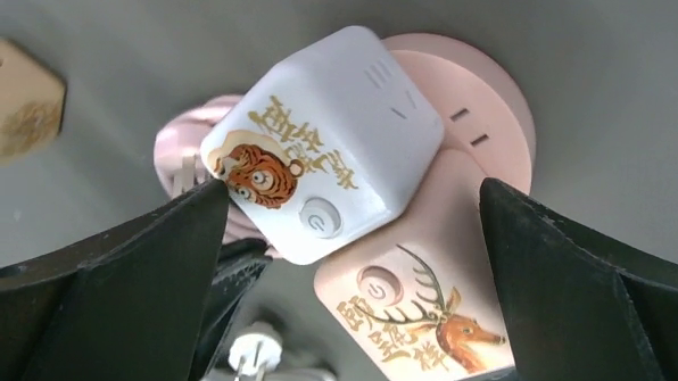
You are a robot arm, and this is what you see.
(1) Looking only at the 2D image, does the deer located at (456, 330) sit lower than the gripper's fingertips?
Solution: yes
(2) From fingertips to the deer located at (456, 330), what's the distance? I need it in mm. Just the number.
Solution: 54
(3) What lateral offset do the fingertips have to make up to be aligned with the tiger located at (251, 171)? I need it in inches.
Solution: left: 1.2
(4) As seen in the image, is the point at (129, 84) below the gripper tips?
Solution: no
